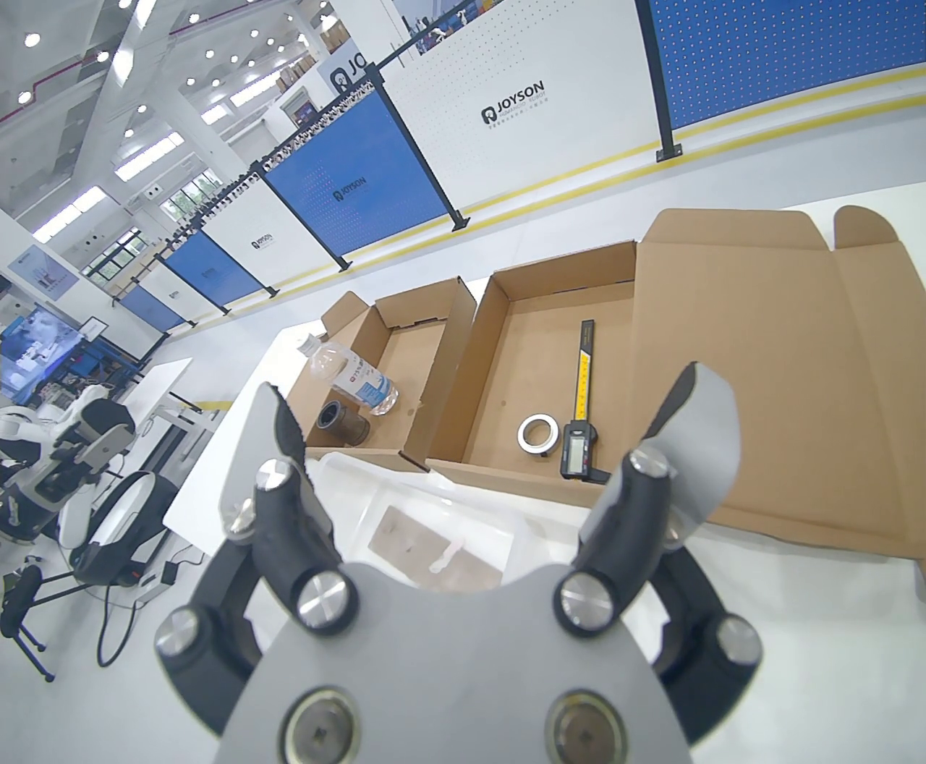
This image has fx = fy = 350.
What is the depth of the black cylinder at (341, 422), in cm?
56.1
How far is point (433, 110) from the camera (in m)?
2.178
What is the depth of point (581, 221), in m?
2.011
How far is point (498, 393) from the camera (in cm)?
48.8
